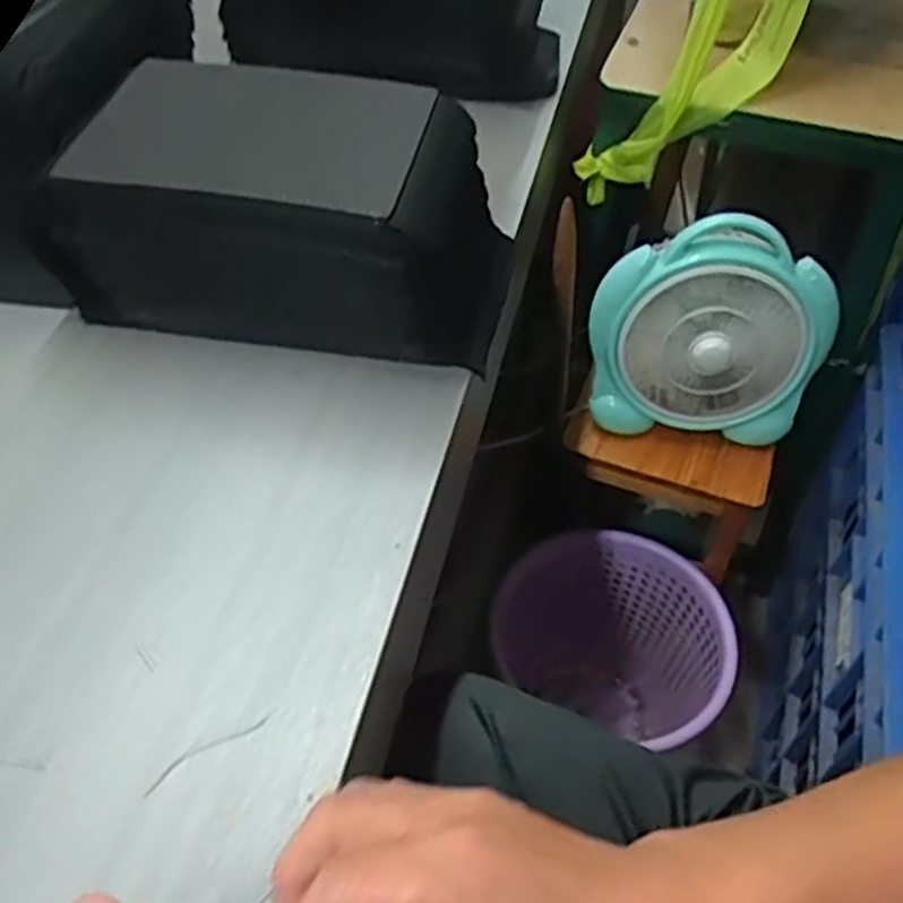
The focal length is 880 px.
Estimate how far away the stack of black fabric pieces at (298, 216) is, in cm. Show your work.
Edge pixels: (30, 195), (512, 256)
Real span ≈ 34.1 cm
Apparent span = √((512 − 30)² + (256 − 195)²) = 486 px
Distance from the camera = focal length × real span ÷ apparent span = 880 × 34.1 ÷ 486 = 61.7 cm
